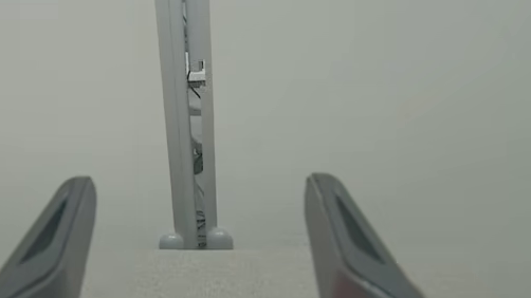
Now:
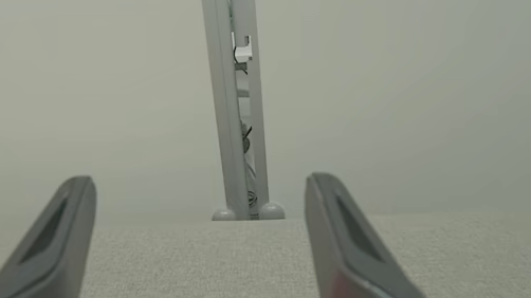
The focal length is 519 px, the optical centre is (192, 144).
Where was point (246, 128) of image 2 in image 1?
[198, 148]
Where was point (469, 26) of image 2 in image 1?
[415, 62]
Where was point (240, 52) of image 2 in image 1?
[194, 75]
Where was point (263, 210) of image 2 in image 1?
[211, 236]
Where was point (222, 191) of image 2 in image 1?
[170, 216]
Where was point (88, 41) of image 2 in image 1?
[39, 55]
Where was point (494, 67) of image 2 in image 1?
[437, 102]
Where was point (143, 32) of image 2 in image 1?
[96, 49]
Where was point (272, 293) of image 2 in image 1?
out of view
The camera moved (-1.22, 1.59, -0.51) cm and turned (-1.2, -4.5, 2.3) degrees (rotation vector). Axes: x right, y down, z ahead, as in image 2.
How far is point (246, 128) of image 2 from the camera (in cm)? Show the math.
Match in image 1: (198, 148)
Lens distortion: small
Without the rotation = (198, 148) rotated by (1.2, 4.5, -2.3) degrees = (239, 136)
Shift in y = 136 - 128 = 8 px, too small to triangulate
Depth ~ 75.4 cm
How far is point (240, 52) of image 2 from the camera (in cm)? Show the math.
Match in image 1: (194, 75)
Lens distortion: small
Without the rotation = (194, 75) rotated by (1.2, 4.5, -2.3) degrees = (232, 63)
Shift in y = 63 - 52 = 11 px
Pixels from centre = 63 - 144 = -81 px
Depth = (focal length * move down - pixels from centre * move ahead) / shift = (519 * 1.59 - (-81) * (-0.51)) / 11 = (825.21 - 41.31) / 11 = 783.9 / 11 = 71.3 cm
